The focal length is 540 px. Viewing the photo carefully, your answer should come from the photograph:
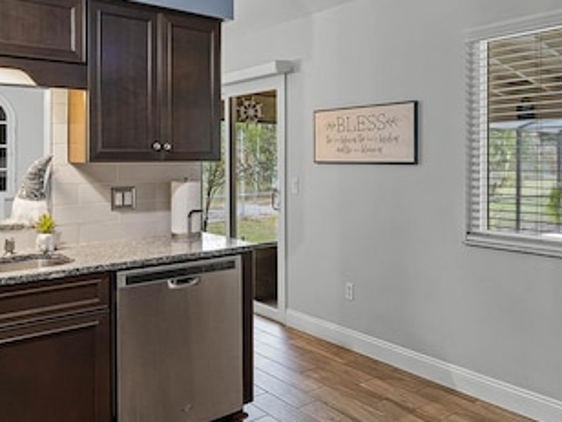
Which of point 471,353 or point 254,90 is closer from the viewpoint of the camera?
point 471,353

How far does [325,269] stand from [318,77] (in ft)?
5.03

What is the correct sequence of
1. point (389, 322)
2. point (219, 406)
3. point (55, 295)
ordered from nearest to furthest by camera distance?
point (55, 295) < point (219, 406) < point (389, 322)

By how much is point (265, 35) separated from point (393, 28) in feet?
5.21

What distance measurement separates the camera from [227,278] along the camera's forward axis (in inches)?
118

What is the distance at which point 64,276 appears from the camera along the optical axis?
2537 mm

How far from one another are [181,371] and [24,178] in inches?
48.9

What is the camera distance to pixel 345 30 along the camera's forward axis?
3.98m

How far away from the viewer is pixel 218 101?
317cm

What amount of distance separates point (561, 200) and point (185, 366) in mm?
2163

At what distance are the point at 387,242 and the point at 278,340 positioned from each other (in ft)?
4.09

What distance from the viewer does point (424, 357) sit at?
11.7ft

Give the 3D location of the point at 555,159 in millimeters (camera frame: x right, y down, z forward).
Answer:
(1528, -280, 2836)

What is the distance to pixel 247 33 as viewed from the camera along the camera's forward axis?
507 centimetres

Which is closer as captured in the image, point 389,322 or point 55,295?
point 55,295

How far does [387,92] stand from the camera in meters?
3.69

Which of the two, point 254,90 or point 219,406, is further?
point 254,90

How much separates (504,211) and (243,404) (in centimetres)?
185

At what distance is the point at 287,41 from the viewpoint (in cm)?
460

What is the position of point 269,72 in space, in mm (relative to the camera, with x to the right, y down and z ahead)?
(-86, -1187, 4607)

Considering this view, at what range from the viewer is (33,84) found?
111 inches

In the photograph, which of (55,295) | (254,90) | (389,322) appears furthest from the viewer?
(254,90)

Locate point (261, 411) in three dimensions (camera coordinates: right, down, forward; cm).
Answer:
(-9, 112, 323)
